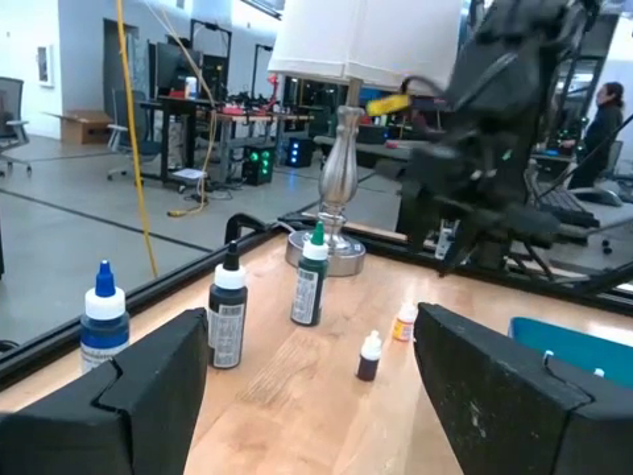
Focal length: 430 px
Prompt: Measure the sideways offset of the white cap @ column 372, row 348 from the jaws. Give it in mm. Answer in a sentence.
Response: The lateral move that lines the hand up with the white cap @ column 372, row 348 is 88 mm right.

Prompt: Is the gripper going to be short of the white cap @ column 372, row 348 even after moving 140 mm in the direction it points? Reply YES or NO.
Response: YES.

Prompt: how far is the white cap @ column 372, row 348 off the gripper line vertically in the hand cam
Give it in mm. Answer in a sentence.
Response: Relative to where the jaws point in the wrist view, the white cap @ column 372, row 348 is 179 mm down.

